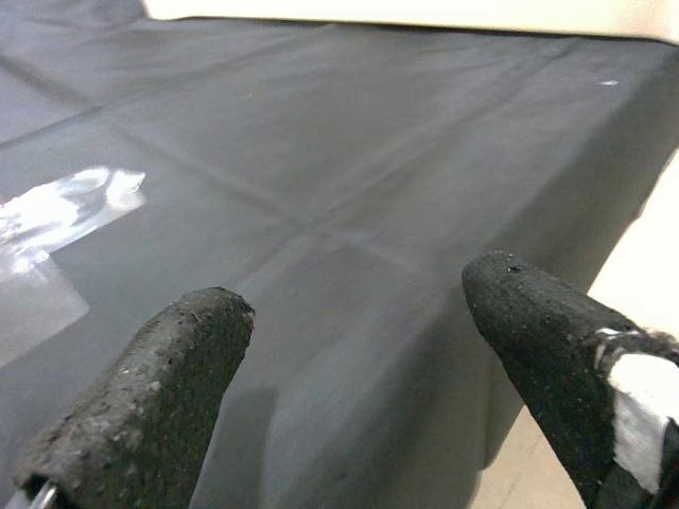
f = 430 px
Prompt: What's the distance to the spot at pixel x=153, y=296 from the camera position? Use a full sentence.
Response: The distance from the camera to the spot at pixel x=153, y=296 is 16.1 cm.

Prompt: Roughly how far is the spot at pixel x=483, y=180 from the spot at pixel x=517, y=462 in the actual scene? Use a full sentence.
Response: The real-world distance between the spot at pixel x=483, y=180 and the spot at pixel x=517, y=462 is approximately 12.0 cm.

Prompt: Figure out the depth difference between the spot at pixel x=351, y=208 and the closer spot at pixel x=207, y=416
Use a full sentence.
Response: The depth gap between the spot at pixel x=207, y=416 and the farther spot at pixel x=351, y=208 is 11.4 cm.

Prompt: The spot at pixel x=462, y=232 — depth? Use a full sentence.
Response: The distance between the lens and the spot at pixel x=462, y=232 is 17.8 cm.

Prompt: Give the 3D distance separating the spot at pixel x=207, y=416 and the spot at pixel x=351, y=208. Use a full sentence.
Response: Measured in 3D, the distance from the spot at pixel x=207, y=416 to the spot at pixel x=351, y=208 is 12.8 cm.

Prompt: Are the camera and the spot at pixel x=517, y=462 more than 33 cm apart? (Y/N)
Response: N.

